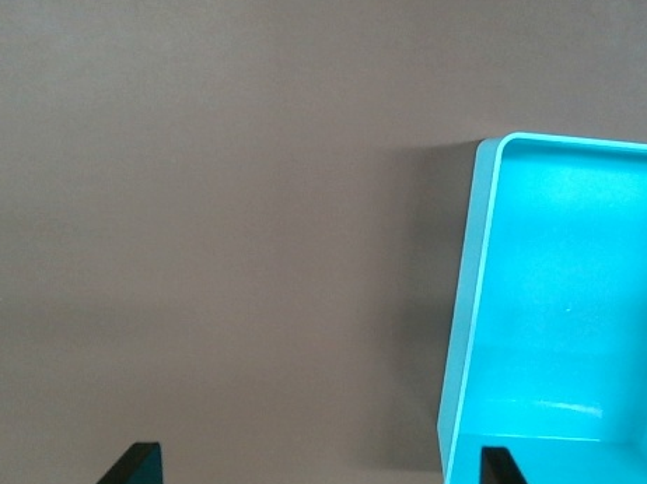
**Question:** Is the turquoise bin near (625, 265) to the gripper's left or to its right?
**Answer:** right

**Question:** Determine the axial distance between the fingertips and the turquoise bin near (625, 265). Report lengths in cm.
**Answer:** 35.5

